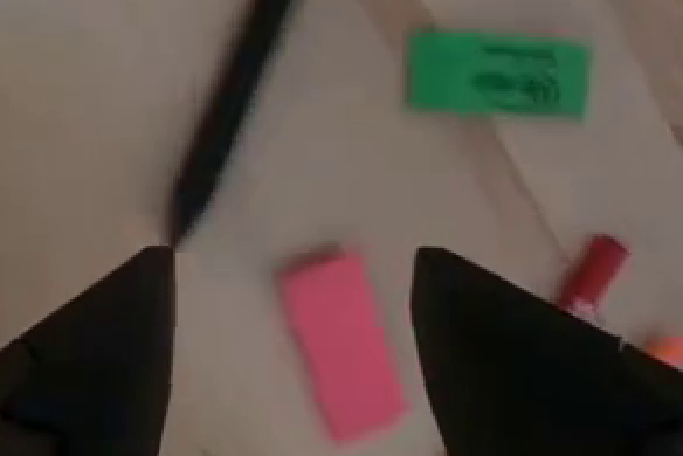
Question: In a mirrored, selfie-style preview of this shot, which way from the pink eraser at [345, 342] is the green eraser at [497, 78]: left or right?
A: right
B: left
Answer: B

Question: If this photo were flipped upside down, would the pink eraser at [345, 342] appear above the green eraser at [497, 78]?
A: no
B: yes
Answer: B

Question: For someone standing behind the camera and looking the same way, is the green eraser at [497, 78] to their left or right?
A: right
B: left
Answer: A

